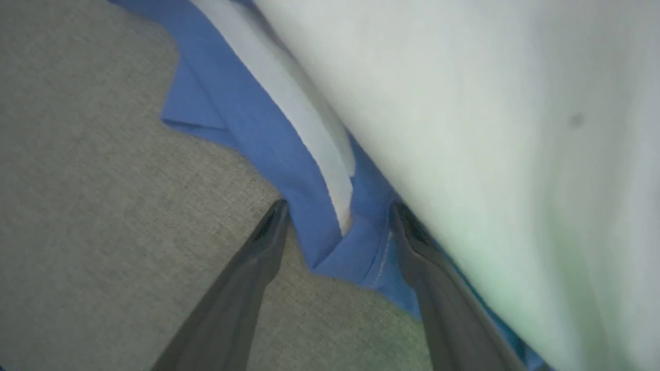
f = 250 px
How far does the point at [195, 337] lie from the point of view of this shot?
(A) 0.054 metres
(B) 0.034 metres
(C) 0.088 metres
(A) 0.054 metres
